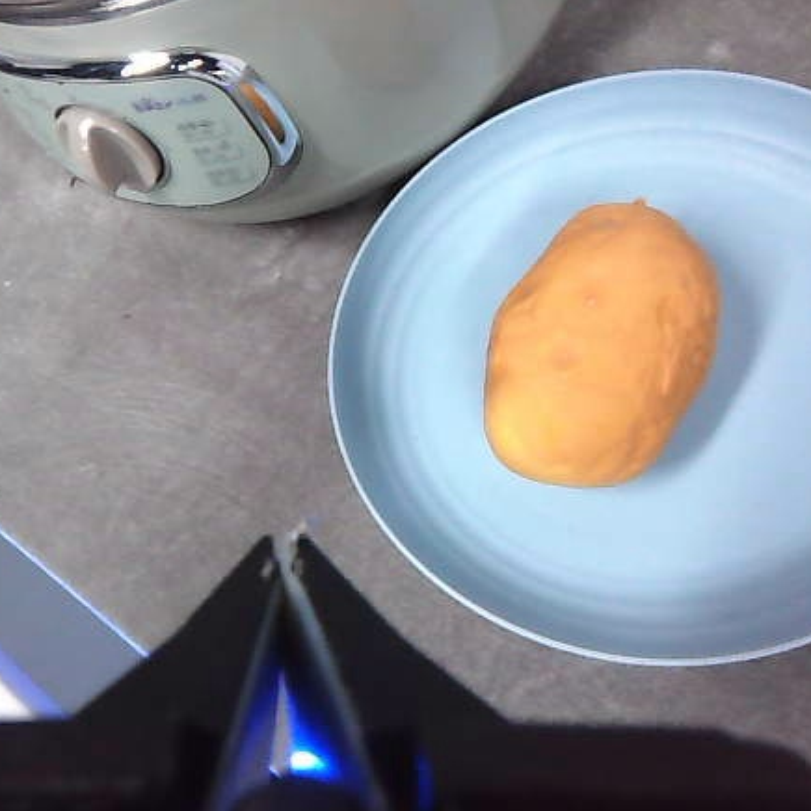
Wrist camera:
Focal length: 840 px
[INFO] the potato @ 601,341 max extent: 8.7 cm
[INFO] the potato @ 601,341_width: 5.9 cm
